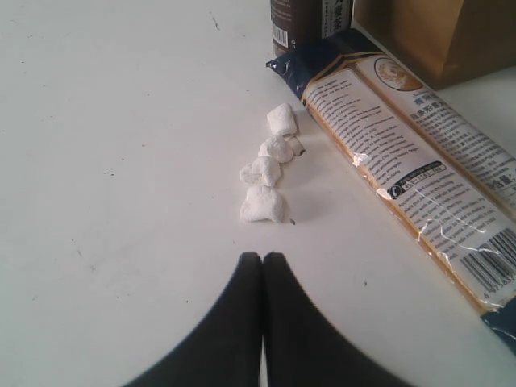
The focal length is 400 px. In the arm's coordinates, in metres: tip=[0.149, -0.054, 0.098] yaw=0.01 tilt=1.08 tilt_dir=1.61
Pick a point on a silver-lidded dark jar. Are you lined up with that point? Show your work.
Silver-lidded dark jar: at (310, 19)
Spot straight below the gripper: (271, 385)
Error right in the image ≈ 0.039 m
Error up in the image ≈ 0.264 m
Image right, in the arm's axes = (cos(yaw), sin(yaw)) = (cos(0.01), sin(0.01)) = (1.000, 0.010)
Image up, in the arm's axes = (-sin(yaw), cos(yaw)) = (-0.010, 1.000)
Move = error right * image right + error up * image up = 0.039 * (1.000, 0.010) + 0.264 * (-0.010, 1.000) = (0.036, 0.264) m
Target = tip + move = (0.149, -0.054) + (0.036, 0.264) = (0.185, 0.210) m
Distance to move = sqrt(0.036^2 + 0.264^2) = 0.266 m
Lined up (within 0.02 m)? 0.266 >= 0.02, so no
